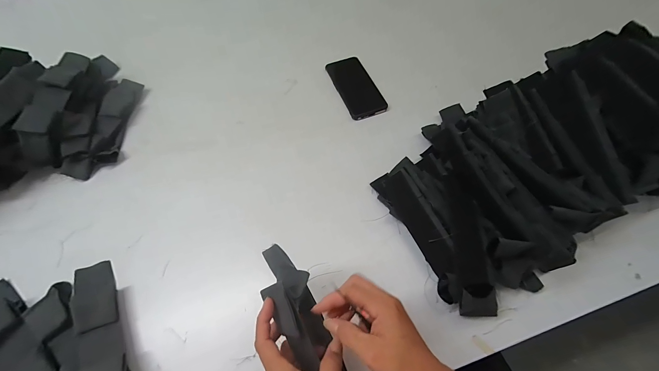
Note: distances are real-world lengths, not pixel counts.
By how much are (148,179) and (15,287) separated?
0.233 meters

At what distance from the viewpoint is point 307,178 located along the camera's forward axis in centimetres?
56.1

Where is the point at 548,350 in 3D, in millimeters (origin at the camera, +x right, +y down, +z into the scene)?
(812, 611, 1029)

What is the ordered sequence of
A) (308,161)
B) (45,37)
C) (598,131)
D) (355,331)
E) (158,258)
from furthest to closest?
(45,37) > (308,161) > (158,258) > (598,131) > (355,331)

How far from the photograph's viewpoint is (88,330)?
358mm

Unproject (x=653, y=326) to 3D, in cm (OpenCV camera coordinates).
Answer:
(104.9, 45.5, 90.0)

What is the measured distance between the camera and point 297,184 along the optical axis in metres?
0.559

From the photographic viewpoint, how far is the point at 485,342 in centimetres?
35.8

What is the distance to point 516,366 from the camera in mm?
949

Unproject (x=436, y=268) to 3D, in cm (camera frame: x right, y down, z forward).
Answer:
(14.8, 11.5, 38.5)

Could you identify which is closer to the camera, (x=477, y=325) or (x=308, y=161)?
(x=477, y=325)

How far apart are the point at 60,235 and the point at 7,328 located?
14.1cm

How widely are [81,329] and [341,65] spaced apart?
0.627 meters

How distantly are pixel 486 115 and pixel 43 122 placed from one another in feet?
2.361

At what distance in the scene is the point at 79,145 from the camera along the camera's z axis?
48.8 centimetres

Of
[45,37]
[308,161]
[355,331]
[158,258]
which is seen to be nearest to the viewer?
[355,331]

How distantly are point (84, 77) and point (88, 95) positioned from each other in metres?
0.036

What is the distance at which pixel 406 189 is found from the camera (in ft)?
1.384

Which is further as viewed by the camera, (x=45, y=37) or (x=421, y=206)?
(x=45, y=37)

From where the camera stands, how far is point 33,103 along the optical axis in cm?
47.6

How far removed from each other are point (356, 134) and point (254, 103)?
231mm

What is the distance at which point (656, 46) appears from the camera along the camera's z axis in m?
0.408

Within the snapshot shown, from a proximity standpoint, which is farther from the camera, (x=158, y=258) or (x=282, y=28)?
(x=282, y=28)
